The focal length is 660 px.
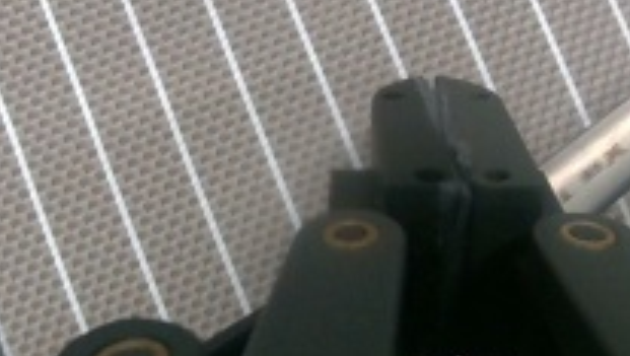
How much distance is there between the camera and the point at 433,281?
0.08m

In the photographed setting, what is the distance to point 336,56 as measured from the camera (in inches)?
4.45

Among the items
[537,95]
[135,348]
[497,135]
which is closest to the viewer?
[135,348]

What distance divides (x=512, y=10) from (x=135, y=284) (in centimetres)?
7.9

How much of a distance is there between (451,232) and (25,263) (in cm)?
7.3

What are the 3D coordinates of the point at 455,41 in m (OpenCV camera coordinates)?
(0.024, -0.023, 0.112)

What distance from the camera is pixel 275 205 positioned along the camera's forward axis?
0.11 m

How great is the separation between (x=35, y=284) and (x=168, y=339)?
0.06 m

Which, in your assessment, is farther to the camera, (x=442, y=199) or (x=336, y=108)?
(x=336, y=108)

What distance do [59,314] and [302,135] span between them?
5.0cm

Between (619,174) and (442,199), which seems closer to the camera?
(442,199)

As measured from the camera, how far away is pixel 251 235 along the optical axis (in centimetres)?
11.1

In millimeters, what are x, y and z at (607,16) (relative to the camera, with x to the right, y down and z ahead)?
(50, -28, 110)

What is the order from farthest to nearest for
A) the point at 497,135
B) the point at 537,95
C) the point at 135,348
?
the point at 537,95
the point at 497,135
the point at 135,348

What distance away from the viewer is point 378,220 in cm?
7.7

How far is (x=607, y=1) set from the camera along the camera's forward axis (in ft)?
0.36

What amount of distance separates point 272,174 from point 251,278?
0.69 inches

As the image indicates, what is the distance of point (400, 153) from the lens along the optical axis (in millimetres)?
84

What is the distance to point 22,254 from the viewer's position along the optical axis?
0.11 meters

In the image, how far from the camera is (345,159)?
0.365 feet

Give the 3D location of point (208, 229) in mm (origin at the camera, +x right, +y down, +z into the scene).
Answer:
(-17, 9, 112)

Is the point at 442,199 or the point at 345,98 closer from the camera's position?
the point at 442,199
